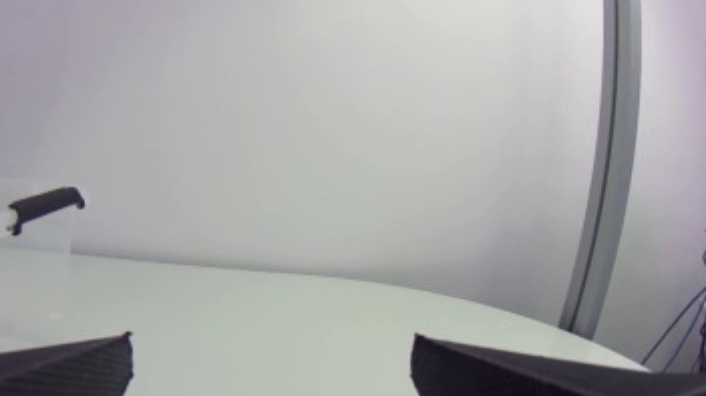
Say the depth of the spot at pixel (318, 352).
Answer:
around 51.2 centimetres
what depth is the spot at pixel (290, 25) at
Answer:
around 73.7 centimetres
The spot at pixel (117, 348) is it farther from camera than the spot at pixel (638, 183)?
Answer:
no
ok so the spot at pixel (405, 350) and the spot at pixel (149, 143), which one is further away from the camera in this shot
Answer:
the spot at pixel (149, 143)
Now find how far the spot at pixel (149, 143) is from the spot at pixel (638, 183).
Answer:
around 104.3 centimetres
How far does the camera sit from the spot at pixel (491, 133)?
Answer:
around 84.5 centimetres
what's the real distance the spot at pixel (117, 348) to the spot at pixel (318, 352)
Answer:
around 45.3 centimetres
